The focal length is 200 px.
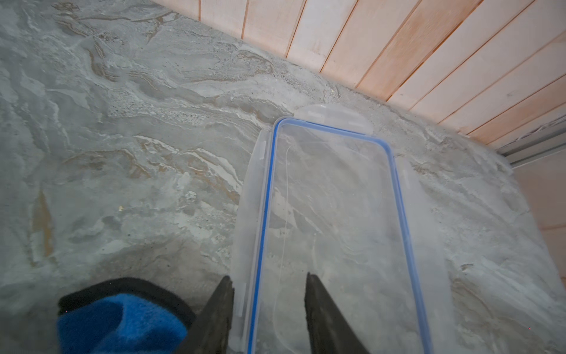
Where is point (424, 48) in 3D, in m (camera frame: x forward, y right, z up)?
(0.302, 0.234, 0.179)

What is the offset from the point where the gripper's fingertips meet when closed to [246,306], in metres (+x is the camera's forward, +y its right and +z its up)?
(0.062, -0.020, -0.047)

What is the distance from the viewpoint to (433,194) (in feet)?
0.908

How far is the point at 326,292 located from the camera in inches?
3.07

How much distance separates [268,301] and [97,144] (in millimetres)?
195

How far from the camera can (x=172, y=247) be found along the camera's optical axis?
159mm

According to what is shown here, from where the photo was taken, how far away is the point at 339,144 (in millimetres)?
262

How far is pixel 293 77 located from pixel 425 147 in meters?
0.237

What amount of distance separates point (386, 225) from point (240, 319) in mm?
181

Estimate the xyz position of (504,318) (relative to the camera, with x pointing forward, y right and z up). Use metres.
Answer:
(0.225, 0.265, -0.152)

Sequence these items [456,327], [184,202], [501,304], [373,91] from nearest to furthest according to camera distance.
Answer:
[184,202] < [456,327] < [501,304] < [373,91]

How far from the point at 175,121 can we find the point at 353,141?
0.223 meters

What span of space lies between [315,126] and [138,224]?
215 millimetres

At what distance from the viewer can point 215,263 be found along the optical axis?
16.3 cm

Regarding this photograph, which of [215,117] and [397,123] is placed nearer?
[215,117]

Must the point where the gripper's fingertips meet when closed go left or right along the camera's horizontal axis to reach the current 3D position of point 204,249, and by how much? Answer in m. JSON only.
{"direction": "left", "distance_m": 0.056}

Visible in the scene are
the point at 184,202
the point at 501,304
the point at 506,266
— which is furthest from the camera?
the point at 506,266

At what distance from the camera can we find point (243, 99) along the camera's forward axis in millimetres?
245

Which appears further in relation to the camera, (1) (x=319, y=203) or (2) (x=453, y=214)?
(2) (x=453, y=214)

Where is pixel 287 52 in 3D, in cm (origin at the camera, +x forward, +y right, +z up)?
(32.3, 2.7, 18.6)

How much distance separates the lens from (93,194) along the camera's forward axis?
6.24 inches

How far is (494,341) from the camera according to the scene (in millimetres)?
209

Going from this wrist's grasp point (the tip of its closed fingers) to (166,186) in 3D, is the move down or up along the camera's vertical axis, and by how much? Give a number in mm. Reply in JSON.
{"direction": "up", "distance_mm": 41}

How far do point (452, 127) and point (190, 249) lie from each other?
1.614 ft

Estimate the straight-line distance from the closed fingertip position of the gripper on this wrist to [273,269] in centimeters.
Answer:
8.3

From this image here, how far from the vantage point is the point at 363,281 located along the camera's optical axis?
19.3cm
